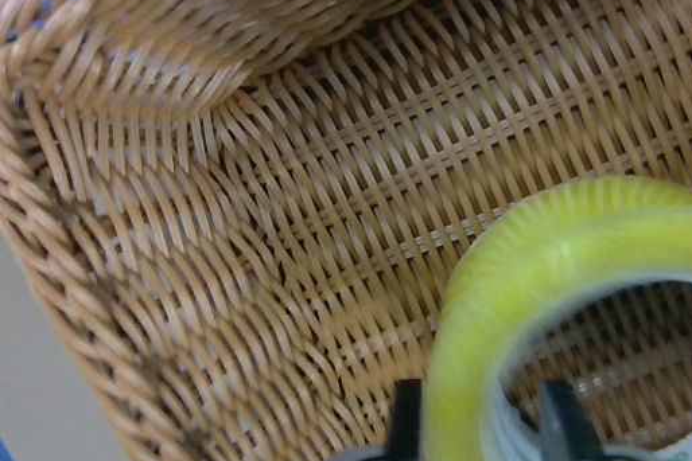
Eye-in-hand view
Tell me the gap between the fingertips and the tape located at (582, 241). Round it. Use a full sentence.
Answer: The straight-line distance between the gripper tips and the tape located at (582, 241) is 5 cm.
